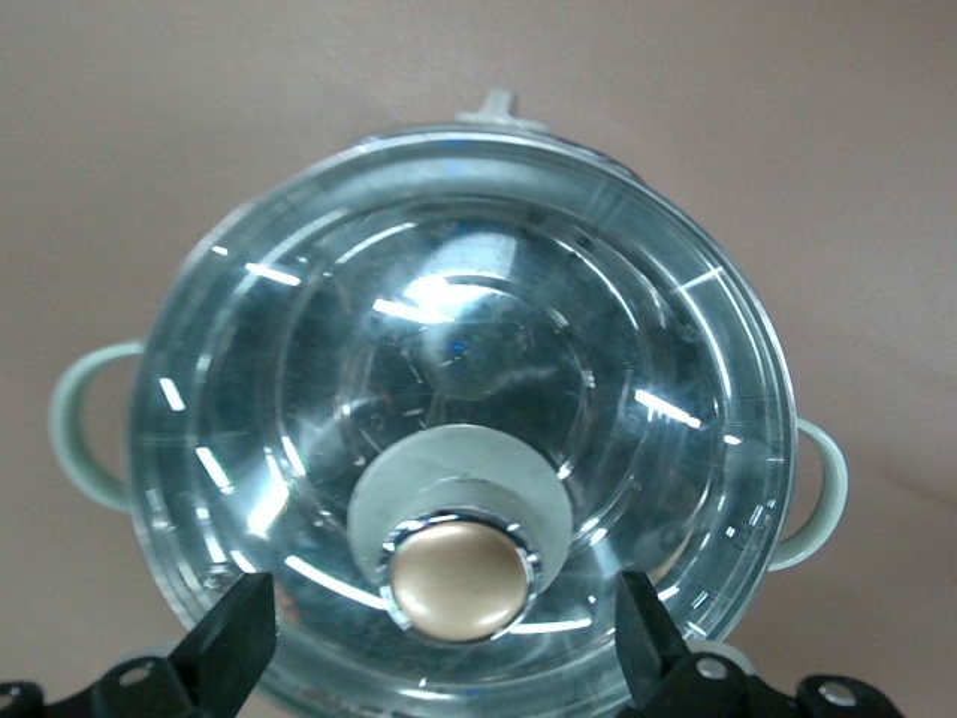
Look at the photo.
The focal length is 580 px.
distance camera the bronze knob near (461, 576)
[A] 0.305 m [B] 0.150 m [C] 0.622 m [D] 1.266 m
B
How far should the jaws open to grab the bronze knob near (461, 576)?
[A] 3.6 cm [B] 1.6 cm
A
